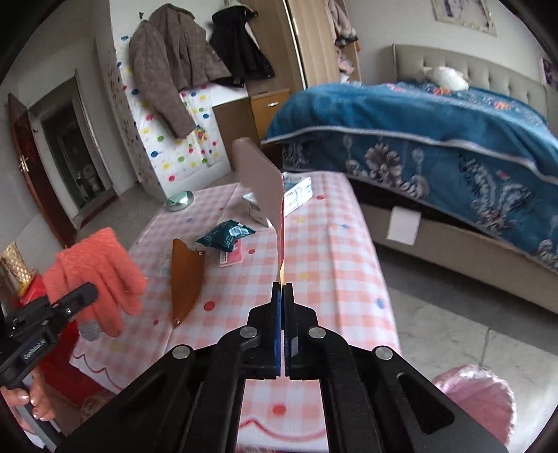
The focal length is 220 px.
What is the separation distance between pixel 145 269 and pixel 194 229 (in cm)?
11.8

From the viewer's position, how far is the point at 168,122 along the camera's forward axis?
108.1 cm

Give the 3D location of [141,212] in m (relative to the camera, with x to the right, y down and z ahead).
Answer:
(-1.250, -0.225, 1.613)

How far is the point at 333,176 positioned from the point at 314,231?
0.203m

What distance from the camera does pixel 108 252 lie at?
15.0cm

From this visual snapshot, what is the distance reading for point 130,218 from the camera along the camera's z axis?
1.591 m

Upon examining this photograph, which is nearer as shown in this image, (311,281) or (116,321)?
(116,321)

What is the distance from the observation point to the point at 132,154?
1471 millimetres

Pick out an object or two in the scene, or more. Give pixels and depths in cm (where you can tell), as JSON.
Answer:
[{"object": "blue blanket", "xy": [436, 132], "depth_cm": 31.3}, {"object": "small pink packet", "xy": [231, 258], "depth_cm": 29.5}, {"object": "pink-lined bin", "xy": [477, 400]}, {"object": "teal snack wrapper", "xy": [224, 235], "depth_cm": 30.3}, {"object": "pink-checked worktop", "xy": [334, 264], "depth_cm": 25.4}]

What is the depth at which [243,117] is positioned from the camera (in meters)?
1.296

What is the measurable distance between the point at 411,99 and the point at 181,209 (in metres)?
0.612

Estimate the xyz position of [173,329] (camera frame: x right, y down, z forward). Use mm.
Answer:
(-130, 111, 217)

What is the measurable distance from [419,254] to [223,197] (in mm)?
569

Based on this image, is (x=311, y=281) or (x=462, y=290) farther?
(x=462, y=290)

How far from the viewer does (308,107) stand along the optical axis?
1.465 feet

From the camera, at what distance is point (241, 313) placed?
0.225 metres

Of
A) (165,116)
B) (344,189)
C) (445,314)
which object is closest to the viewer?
(344,189)

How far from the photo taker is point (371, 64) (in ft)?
5.386
